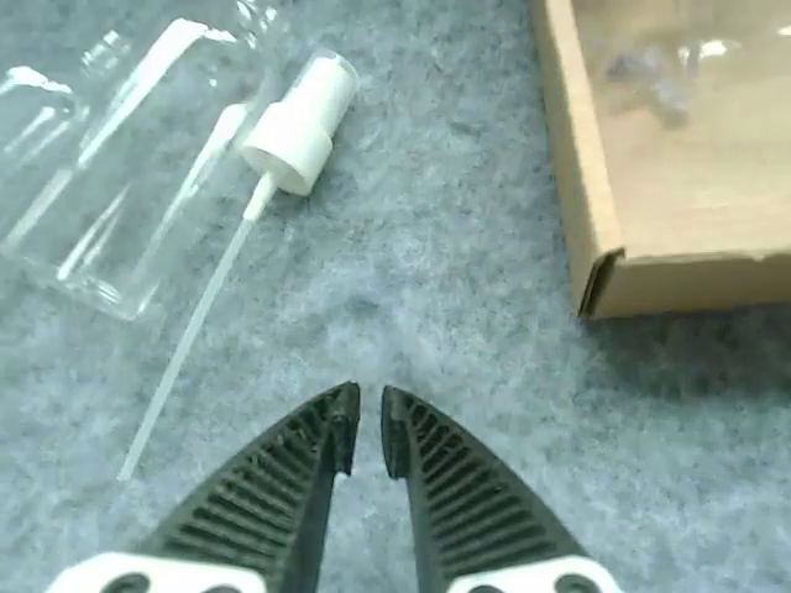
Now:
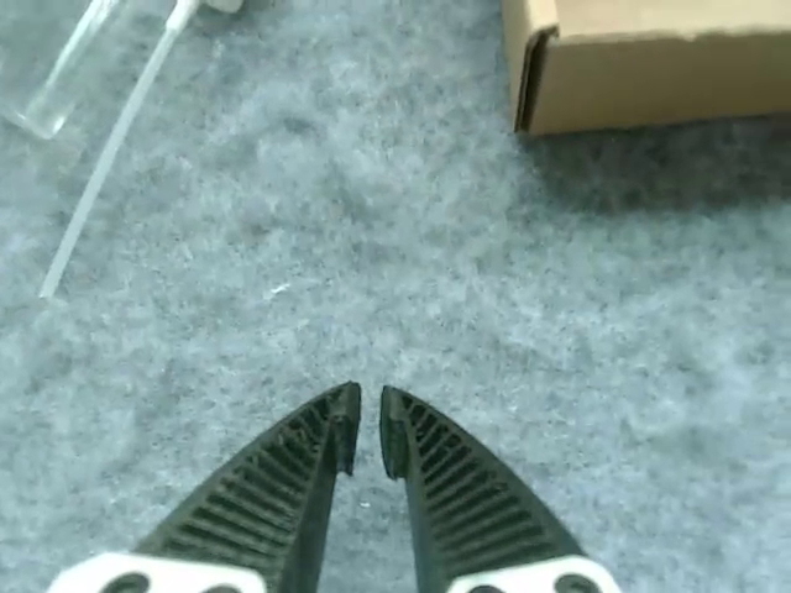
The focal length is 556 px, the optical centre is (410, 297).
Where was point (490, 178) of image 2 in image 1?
[554, 361]
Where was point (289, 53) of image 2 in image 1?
[355, 233]
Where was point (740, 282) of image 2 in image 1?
out of view
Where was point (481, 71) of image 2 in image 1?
[540, 250]
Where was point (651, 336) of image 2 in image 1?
[736, 539]
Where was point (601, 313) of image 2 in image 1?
[679, 511]
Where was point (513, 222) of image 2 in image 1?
[580, 408]
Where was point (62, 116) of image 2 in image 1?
[146, 297]
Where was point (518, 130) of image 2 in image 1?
[581, 314]
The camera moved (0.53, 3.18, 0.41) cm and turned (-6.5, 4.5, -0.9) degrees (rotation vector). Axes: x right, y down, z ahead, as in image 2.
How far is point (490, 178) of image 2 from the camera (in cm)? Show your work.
Same point in image 1: (554, 361)
Lens distortion: small
Corrected for the turn = (554, 361) rotated by (6.5, -4.5, 0.9) degrees = (507, 299)
Disparity in y = 299 - 178 = 121 px
Pixels from centre = 299 - 297 = 2 px
Depth = (focal length * move down - pixels from centre * move ahead) / disparity = (556 * 3.18 - 2 * 0.41) / 121 = (1768.08 - 0.82) / 121 = 1767.26 / 121 = 14.6 cm
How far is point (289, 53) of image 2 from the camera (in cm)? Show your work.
Same point in image 1: (355, 233)
Lens distortion: small
Corrected for the turn = (355, 233) rotated by (6.5, -4.5, 0.9) degrees = (310, 166)
Disparity in y = 166 - 53 = 113 px
Pixels from centre = 166 - 297 = -131 px
Depth = (focal length * move down - pixels from centre * move ahead) / disparity = (556 * 3.18 - (-131) * 0.41) / 113 = (1768.08 - (-53.71)) / 113 = 1821.79 / 113 = 16.1 cm
